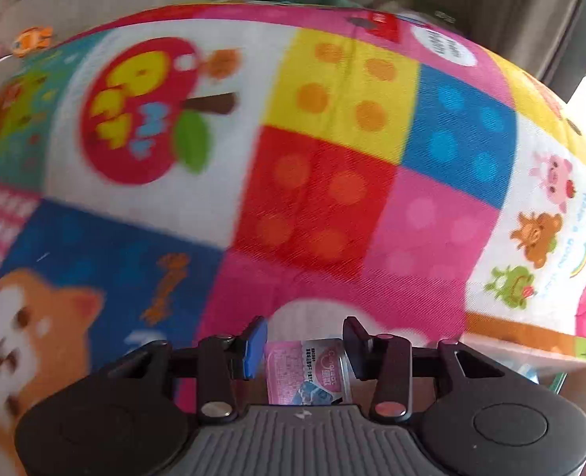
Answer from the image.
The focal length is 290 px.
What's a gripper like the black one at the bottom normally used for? It's used to grasp and hold objects so they can be picked up and moved.
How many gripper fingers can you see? There are two gripper fingers.
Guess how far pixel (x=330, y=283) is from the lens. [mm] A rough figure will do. 211 mm
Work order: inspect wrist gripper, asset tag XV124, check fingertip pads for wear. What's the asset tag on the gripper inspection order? XV124
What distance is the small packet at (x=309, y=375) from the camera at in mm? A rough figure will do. 104 mm
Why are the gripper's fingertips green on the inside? They're blue, not green.
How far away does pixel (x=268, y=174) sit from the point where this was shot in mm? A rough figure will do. 203 mm
